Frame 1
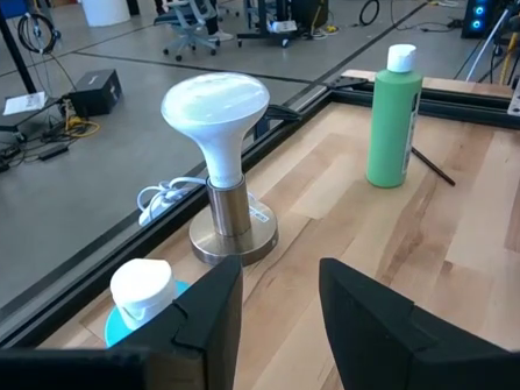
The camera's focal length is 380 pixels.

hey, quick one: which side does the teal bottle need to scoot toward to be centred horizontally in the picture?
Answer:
left
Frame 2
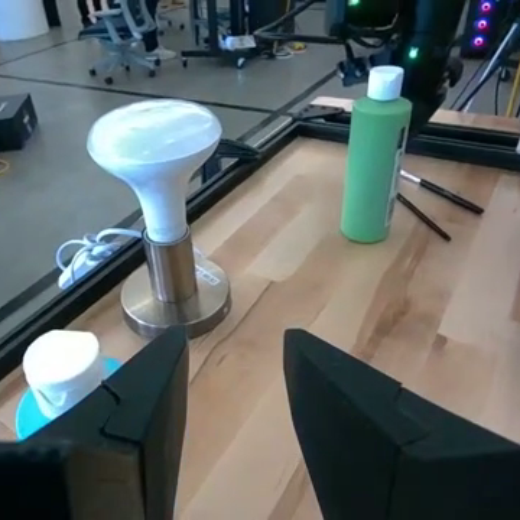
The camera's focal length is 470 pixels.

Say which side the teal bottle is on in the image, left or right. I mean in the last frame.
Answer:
right
